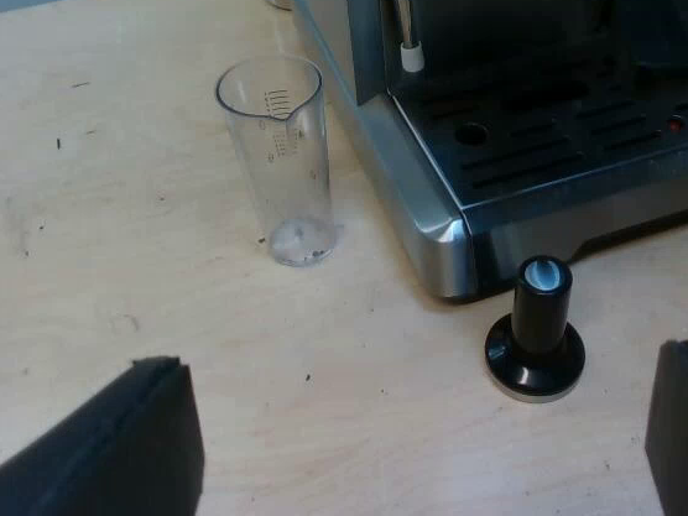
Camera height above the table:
13 inches
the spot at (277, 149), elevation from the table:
4 inches
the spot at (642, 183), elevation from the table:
2 inches
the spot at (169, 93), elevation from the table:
0 inches
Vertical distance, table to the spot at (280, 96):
4 inches
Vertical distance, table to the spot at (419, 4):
4 inches
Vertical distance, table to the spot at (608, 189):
2 inches
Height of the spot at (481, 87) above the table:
2 inches
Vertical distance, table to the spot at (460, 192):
2 inches
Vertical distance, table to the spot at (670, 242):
0 inches
